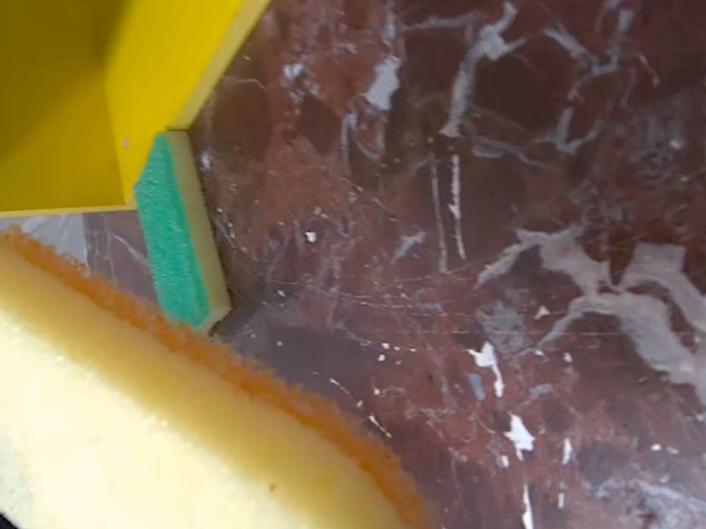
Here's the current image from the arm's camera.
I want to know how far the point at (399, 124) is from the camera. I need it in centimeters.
Its depth is about 21.1 centimeters.

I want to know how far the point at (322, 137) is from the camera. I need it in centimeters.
Its depth is about 25.3 centimeters.

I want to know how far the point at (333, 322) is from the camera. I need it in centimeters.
Its depth is about 25.9 centimeters.

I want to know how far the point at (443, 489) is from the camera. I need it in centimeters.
Its depth is about 21.1 centimeters.

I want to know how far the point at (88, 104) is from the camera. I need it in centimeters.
Its depth is about 46.9 centimeters.

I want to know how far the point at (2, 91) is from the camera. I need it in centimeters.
Its depth is about 43.4 centimeters.

